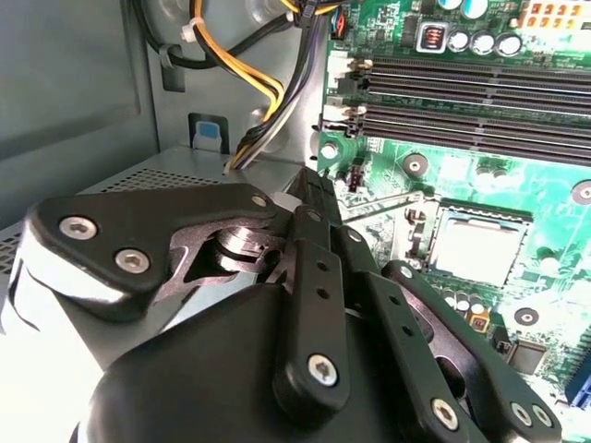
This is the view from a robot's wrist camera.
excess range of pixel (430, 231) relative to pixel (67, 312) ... 12.6 cm
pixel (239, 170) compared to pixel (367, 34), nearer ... Pixel (367, 34)
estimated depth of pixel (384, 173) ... 18.6 cm
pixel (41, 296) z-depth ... 6.6 cm
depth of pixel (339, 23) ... 14.8 cm
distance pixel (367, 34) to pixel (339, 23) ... 1.7 cm
